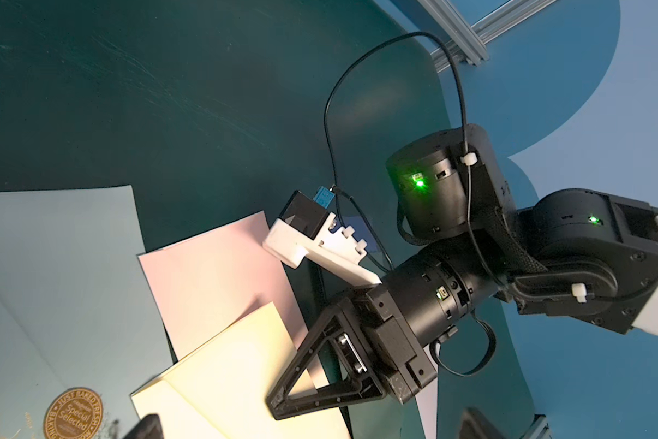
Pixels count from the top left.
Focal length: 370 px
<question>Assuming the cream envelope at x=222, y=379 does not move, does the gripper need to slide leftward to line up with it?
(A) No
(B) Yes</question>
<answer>(B)</answer>
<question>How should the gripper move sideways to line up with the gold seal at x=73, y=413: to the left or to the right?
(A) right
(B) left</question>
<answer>(B)</answer>
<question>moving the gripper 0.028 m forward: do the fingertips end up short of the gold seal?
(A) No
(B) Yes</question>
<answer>(B)</answer>
